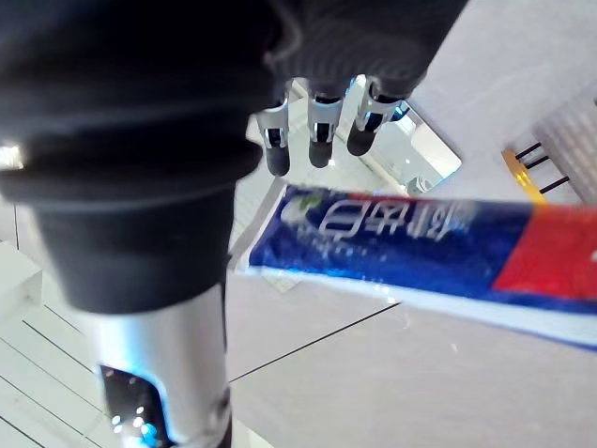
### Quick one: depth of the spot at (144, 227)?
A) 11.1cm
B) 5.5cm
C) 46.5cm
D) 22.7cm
B

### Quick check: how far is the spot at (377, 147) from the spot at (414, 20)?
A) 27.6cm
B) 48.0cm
B

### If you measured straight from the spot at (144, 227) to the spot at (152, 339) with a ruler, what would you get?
2.5cm

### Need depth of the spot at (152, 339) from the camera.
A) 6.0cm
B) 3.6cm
A

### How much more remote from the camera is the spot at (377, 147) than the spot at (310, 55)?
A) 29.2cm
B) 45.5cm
B

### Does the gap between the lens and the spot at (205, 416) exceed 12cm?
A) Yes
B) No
B

